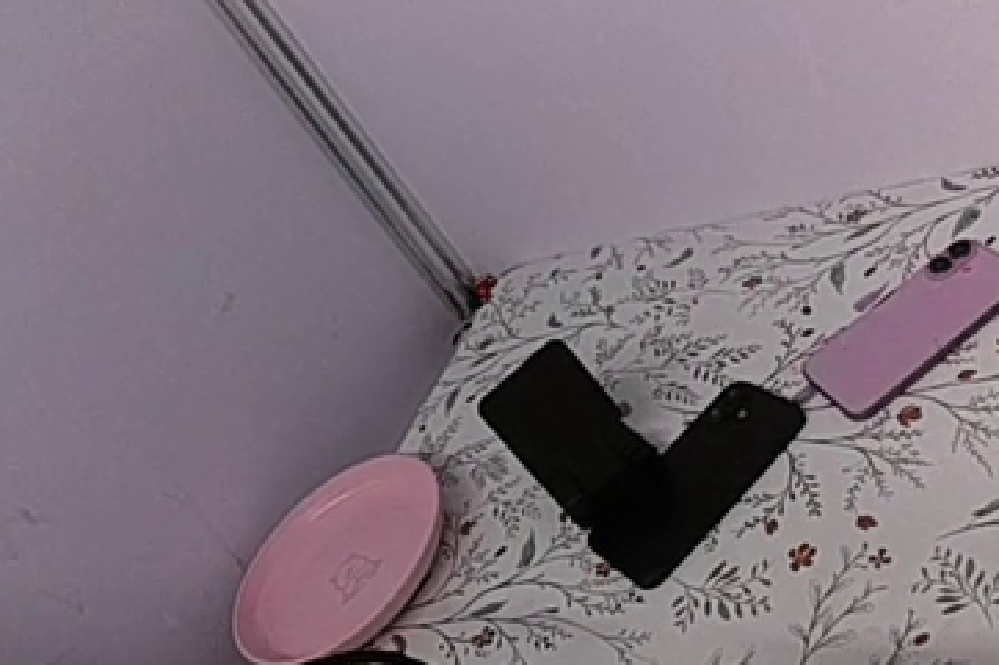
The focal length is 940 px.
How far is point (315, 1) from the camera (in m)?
0.751
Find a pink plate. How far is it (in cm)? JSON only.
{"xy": [351, 550], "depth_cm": 69.8}
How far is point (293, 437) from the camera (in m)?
0.785
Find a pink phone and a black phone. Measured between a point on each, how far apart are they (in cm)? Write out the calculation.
Pink phone: pixel (889, 346), depth ≈ 55.8 cm
Black phone: pixel (732, 442), depth ≈ 57.4 cm
Gap in the image plane ≈ 11.3 cm
Depth gap = 57.4 − 55.8 = 1.6 cm
Straight-line distance = √(gap in the image plane² + depth gap²) = √(11.3² + 1.6²) = 11.4 cm
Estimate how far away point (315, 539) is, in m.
0.721
